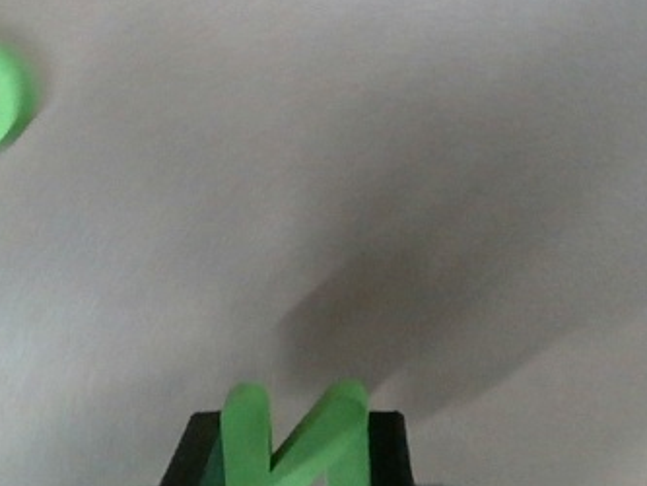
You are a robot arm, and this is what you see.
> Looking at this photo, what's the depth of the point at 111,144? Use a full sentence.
The image puts the point at 111,144 at a depth of 6.4 inches.
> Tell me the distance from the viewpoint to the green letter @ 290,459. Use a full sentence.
Measured from the camera, the green letter @ 290,459 is 5.8 inches away.
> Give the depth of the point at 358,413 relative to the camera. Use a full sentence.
The distance between the camera and the point at 358,413 comes out to 5.7 inches.
